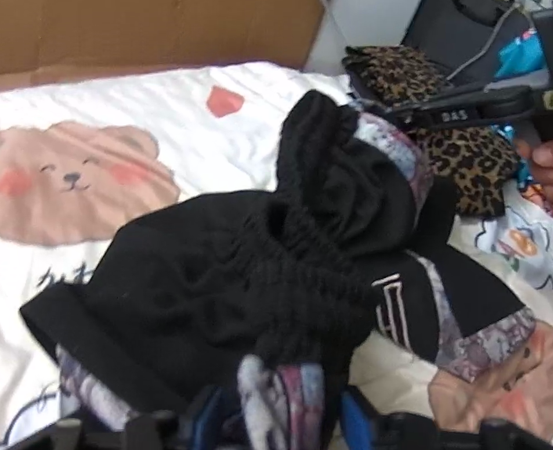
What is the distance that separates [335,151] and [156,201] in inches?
6.59

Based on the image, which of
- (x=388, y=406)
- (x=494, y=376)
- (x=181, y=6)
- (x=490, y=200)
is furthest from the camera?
(x=181, y=6)

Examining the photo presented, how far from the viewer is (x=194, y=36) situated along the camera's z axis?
2.046 ft

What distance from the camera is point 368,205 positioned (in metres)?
0.29

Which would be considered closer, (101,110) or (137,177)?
(137,177)

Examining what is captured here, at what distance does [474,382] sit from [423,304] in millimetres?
86

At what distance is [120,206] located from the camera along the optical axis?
0.36m

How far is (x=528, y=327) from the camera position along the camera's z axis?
0.34 meters

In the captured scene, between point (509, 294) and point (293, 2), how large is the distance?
53.6cm

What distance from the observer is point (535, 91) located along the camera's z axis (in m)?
0.24

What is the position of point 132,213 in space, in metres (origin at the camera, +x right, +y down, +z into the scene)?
(-0.124, -0.012, 0.358)

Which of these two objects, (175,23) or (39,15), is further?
(175,23)

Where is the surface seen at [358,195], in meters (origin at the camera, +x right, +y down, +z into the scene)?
(0.056, -0.021, 0.293)

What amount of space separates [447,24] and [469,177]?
0.63 m

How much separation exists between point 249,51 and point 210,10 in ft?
0.34

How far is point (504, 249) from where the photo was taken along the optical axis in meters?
0.50

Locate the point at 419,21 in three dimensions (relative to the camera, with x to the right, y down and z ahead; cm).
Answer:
(34.3, -51.1, 93.1)

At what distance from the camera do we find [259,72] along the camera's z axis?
2.042 feet

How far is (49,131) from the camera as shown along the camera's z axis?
41.0cm

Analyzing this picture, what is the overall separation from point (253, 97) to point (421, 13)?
61.9cm

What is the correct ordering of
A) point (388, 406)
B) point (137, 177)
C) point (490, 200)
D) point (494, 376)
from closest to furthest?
1. point (388, 406)
2. point (494, 376)
3. point (137, 177)
4. point (490, 200)

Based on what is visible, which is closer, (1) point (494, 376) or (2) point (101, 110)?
(1) point (494, 376)

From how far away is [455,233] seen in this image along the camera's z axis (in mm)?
478
